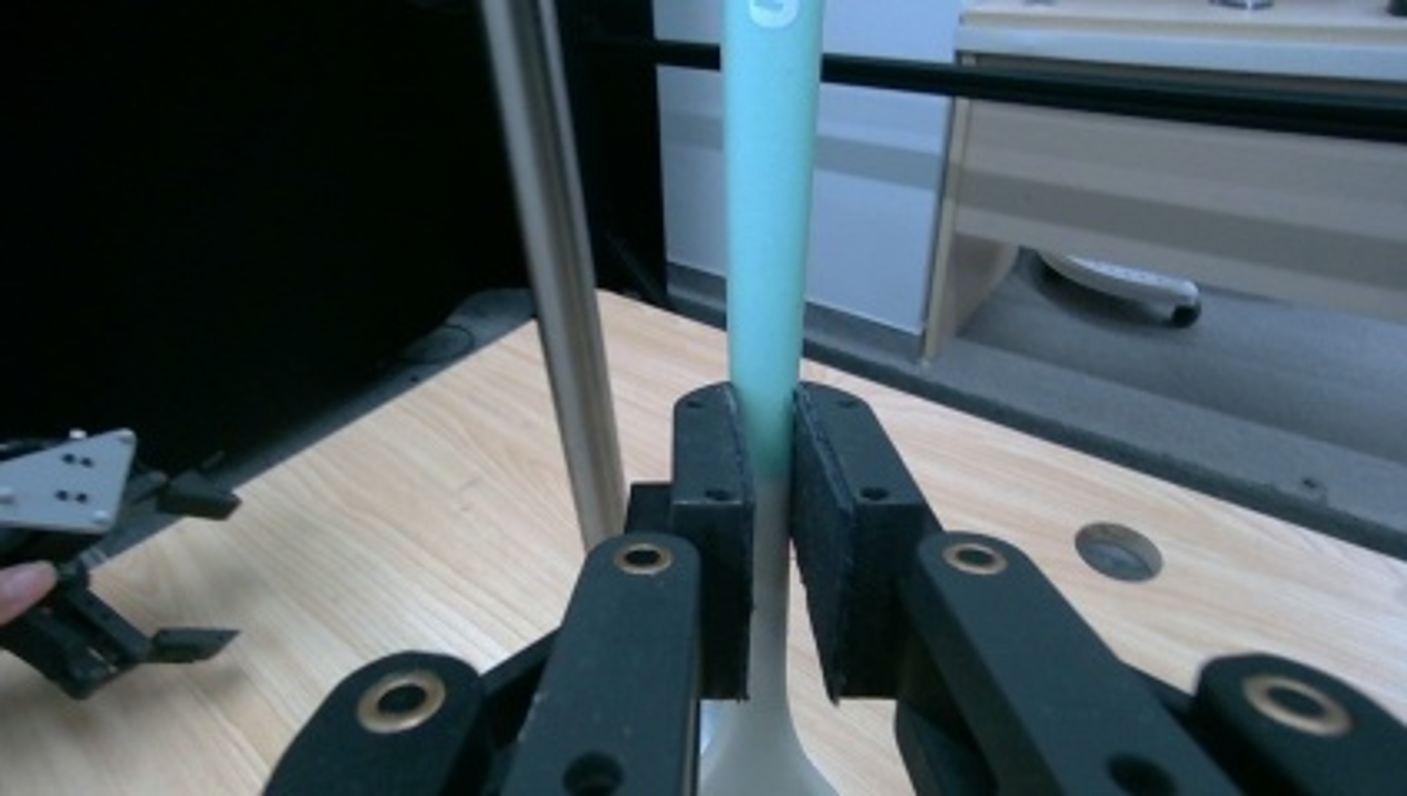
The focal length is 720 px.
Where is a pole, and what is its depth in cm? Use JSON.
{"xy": [559, 263], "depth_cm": 19.8}
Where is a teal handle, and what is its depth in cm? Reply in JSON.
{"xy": [774, 200], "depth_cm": 8.5}
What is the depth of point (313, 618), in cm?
44.9
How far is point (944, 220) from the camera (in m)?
1.521
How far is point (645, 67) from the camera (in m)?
1.703
